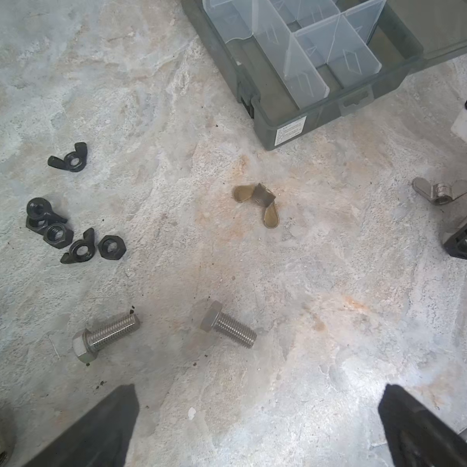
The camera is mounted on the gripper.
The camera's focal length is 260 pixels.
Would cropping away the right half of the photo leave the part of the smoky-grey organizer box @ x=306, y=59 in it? no
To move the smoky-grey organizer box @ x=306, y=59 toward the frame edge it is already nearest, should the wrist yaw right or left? left
